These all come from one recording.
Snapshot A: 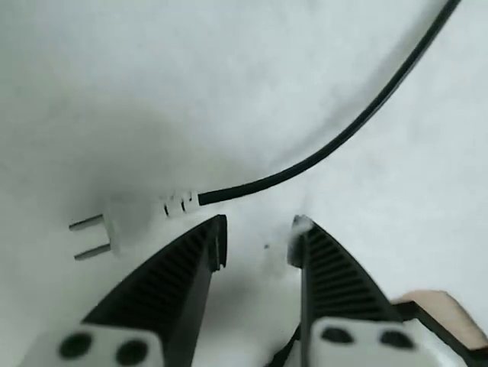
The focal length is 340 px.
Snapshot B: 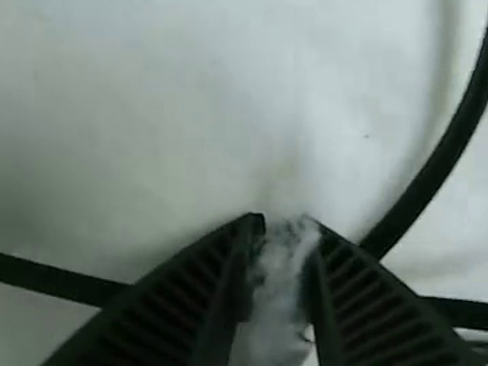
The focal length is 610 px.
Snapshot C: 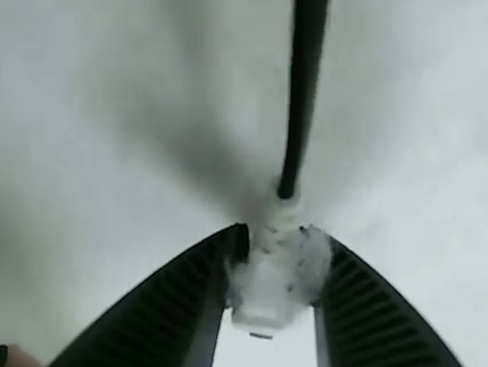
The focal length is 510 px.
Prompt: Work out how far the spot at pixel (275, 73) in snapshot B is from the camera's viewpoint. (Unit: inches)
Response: About 4.1 inches from the camera.

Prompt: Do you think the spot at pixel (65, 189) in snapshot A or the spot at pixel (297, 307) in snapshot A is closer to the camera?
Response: The spot at pixel (65, 189) in snapshot A is the nearer one.

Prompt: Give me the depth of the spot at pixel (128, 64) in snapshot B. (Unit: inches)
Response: Its depth is about 4.2 inches.

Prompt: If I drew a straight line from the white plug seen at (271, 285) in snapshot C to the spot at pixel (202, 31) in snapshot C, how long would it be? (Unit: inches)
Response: That's roughly 2.3 inches.

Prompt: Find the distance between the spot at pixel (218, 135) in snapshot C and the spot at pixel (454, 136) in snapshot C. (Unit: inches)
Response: Around 2.1 inches, point to point.

